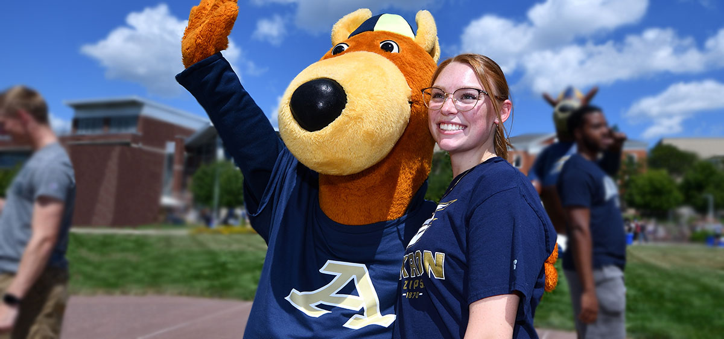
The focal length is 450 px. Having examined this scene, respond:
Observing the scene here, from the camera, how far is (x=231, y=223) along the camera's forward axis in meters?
6.38

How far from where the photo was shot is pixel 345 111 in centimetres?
112

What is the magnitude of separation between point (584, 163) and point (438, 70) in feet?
5.98

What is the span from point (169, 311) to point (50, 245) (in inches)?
135

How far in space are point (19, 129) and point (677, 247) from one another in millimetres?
6333

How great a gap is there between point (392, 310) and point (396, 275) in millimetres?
96

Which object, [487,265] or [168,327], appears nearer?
[487,265]

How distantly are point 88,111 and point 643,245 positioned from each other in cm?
516

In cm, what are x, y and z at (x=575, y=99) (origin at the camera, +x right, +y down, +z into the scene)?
(145, -48, 302)

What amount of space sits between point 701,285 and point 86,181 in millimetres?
6171

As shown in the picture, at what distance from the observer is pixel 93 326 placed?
3.87 metres

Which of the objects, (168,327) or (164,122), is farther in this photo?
(168,327)

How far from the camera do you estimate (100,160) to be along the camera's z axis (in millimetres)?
2455

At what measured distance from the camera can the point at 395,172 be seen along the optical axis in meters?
1.36

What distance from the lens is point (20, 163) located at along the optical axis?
1.33 m

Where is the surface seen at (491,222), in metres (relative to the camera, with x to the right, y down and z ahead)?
(0.25, 0.10, 0.87)

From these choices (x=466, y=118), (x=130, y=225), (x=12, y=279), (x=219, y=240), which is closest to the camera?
(x=466, y=118)

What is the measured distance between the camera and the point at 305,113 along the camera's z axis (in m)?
1.11

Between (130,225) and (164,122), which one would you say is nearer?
(164,122)

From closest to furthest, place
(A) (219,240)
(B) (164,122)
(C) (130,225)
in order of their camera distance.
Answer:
1. (B) (164,122)
2. (C) (130,225)
3. (A) (219,240)

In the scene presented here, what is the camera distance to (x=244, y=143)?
53.6 inches

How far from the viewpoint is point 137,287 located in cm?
532

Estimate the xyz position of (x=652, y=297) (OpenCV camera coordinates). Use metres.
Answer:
(3.23, 1.43, 4.95)
